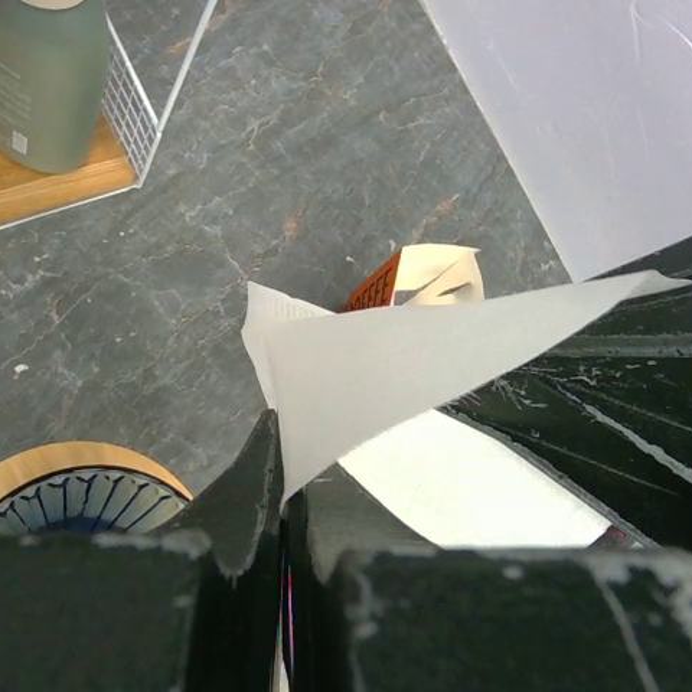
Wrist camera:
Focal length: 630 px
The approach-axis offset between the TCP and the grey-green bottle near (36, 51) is 231 millimetres.
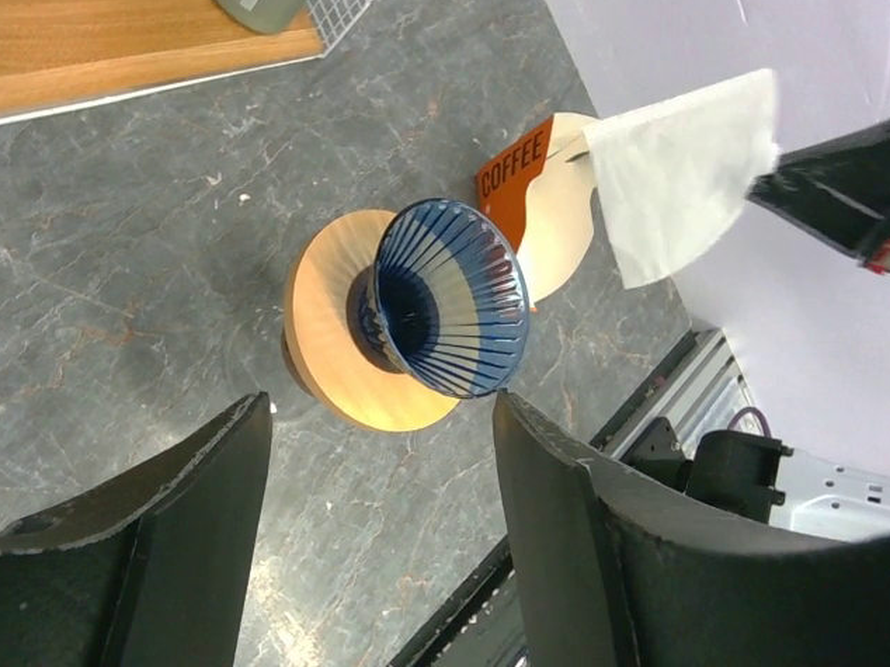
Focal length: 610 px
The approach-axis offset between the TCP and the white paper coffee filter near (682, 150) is 243 millimetres.
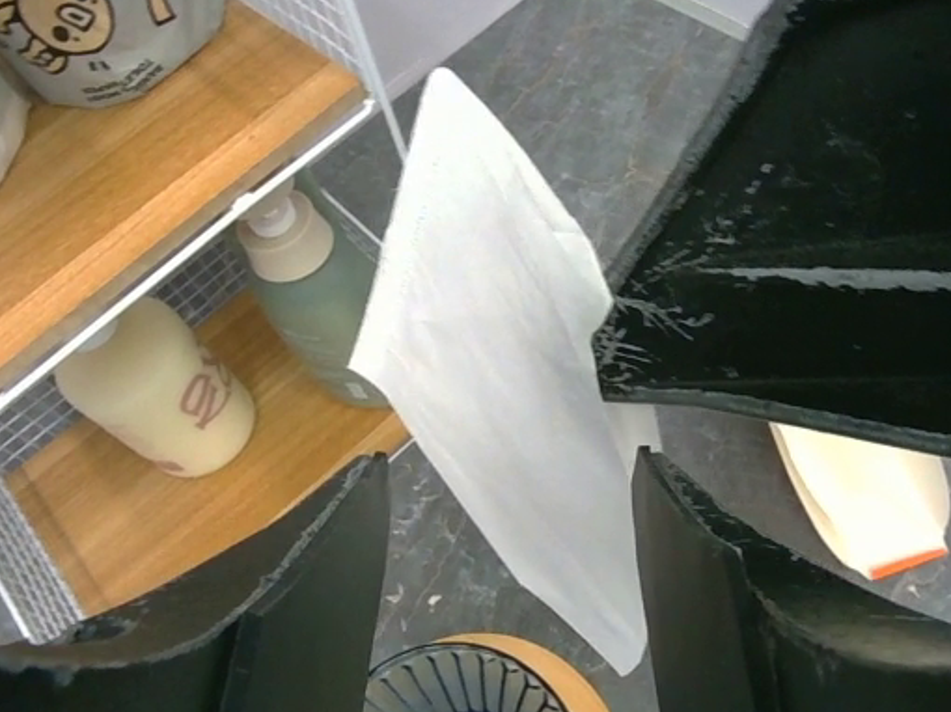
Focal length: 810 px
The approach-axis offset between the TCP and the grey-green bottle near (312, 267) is 237 millimetres.
